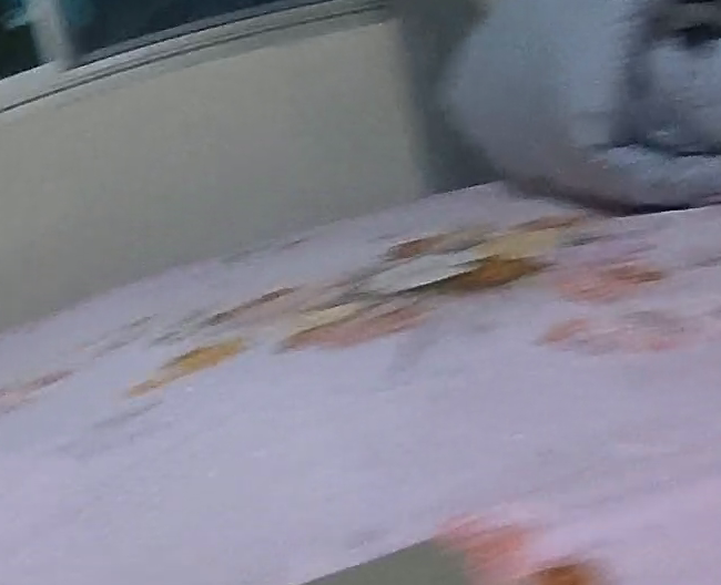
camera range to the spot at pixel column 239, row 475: 45.3 cm.
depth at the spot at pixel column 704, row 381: 44.1 cm.
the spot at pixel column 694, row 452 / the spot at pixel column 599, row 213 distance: 66.2 cm.
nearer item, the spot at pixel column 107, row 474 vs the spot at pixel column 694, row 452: The spot at pixel column 694, row 452.
